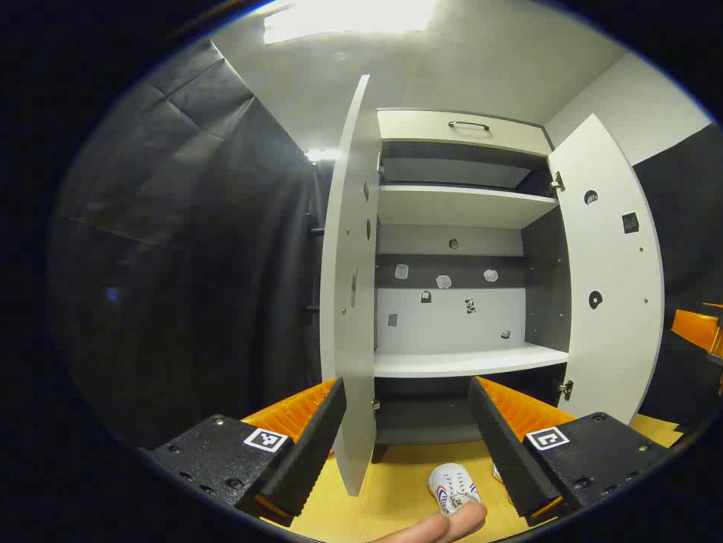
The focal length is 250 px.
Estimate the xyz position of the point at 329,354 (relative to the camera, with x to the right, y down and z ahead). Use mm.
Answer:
(-30, 79, 194)

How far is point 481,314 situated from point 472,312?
0.031 metres

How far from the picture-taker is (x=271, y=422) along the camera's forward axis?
0.086 m

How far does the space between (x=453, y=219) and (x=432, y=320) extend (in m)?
0.348

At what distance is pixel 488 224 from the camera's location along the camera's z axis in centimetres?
65.0

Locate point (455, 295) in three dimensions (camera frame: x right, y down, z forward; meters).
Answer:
(0.279, 0.082, 0.677)

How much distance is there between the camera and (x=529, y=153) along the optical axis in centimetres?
46.7

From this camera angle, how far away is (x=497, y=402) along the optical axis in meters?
0.093

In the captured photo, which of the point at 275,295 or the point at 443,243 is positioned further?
the point at 275,295

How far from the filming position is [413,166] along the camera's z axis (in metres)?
0.666

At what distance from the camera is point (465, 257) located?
680mm

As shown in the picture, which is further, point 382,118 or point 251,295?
point 251,295

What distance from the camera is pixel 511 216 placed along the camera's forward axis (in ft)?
1.872

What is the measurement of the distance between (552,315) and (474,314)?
251 millimetres

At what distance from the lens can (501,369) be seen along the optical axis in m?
0.383

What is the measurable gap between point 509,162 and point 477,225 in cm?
25.4

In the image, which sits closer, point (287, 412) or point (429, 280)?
point (287, 412)

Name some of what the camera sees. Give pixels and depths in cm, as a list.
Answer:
- drawer [466, 127]: 51.3 cm
- white shoe cabinet [466, 204]: 54.6 cm
